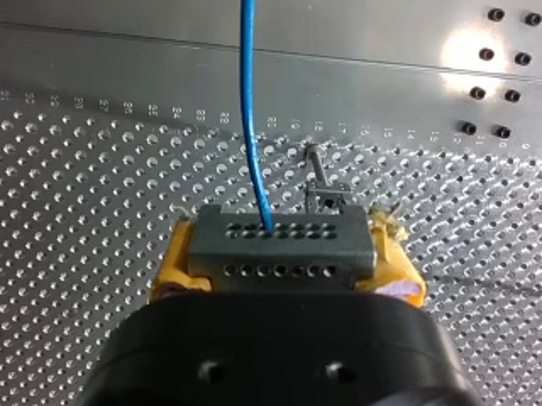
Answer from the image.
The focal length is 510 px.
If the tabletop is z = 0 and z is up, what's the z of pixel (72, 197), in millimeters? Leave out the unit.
0
